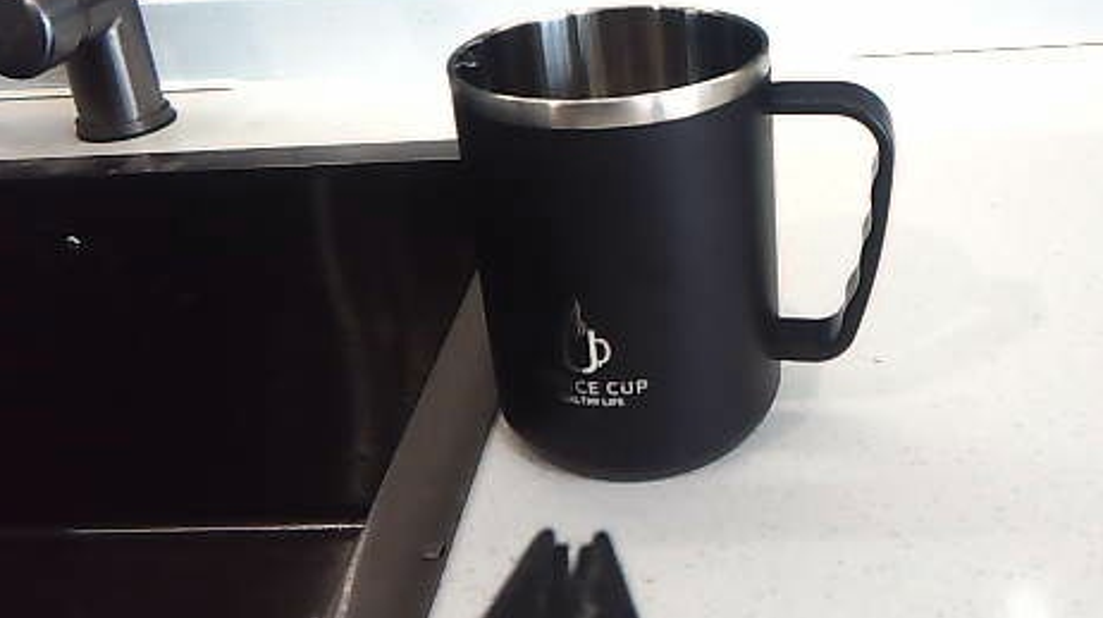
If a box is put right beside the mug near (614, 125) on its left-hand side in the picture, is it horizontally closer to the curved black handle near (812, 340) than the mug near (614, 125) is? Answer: no
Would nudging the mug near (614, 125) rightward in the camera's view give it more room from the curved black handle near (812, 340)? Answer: no
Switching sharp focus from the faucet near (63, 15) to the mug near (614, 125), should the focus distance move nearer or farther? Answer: nearer
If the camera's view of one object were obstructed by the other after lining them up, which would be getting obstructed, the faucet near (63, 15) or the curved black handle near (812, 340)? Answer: the faucet
